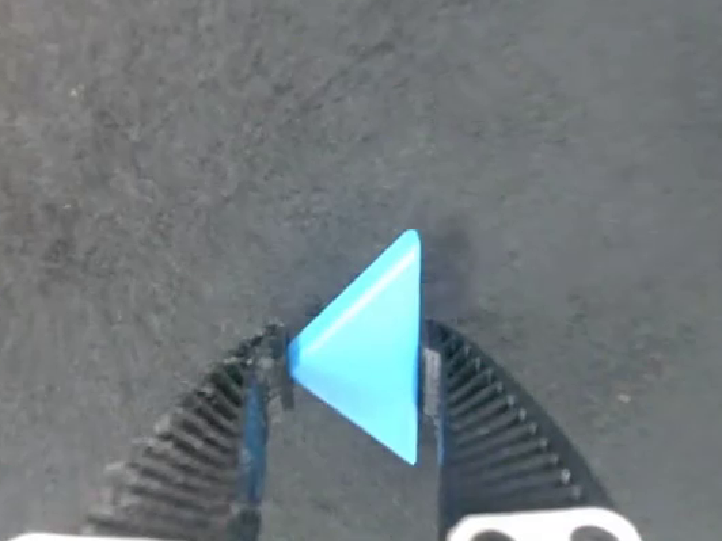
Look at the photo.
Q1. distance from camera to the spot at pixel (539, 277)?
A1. The camera depth at the spot at pixel (539, 277) is 13.5 centimetres.

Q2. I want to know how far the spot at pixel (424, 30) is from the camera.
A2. The spot at pixel (424, 30) appears at a camera distance of 11.2 centimetres.

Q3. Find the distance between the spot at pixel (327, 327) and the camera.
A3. The distance from the camera to the spot at pixel (327, 327) is 12.0 centimetres.

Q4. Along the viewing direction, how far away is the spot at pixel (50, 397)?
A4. Relative to the camera, the spot at pixel (50, 397) sits at a depth of 13.9 centimetres.

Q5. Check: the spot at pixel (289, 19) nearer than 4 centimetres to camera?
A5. No

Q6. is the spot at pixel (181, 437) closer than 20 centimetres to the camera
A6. Yes

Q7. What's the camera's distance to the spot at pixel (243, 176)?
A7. The distance from the camera to the spot at pixel (243, 176) is 12.1 centimetres.

